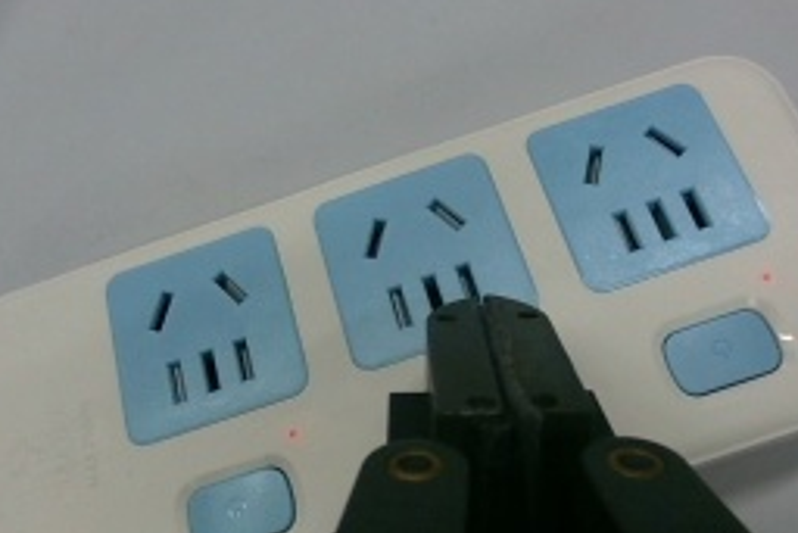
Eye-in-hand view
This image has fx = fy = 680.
Question: If this photo were rotated a full 360 degrees, would the blue switch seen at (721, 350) end up to the right or left of the power strip?
Answer: right

Question: Which side of the blue switch, right or left from the camera's view, is nearer to the power strip for a hand to reach in?
Answer: left

